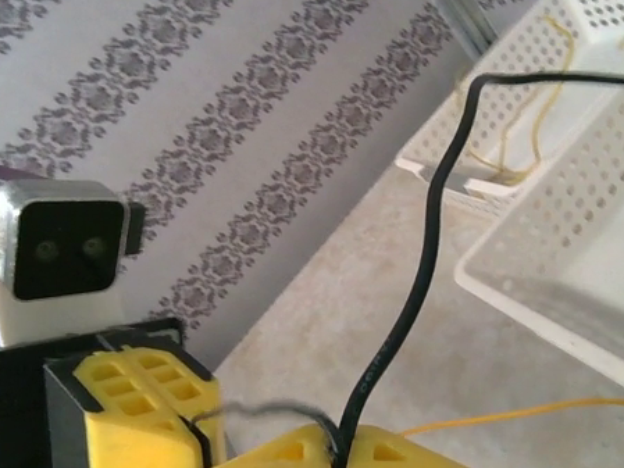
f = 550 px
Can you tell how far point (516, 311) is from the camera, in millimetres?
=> 337 millimetres
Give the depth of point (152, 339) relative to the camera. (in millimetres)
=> 231 millimetres
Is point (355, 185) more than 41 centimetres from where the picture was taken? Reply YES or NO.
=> YES
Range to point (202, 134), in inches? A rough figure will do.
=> 30 inches
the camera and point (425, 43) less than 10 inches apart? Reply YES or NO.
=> NO
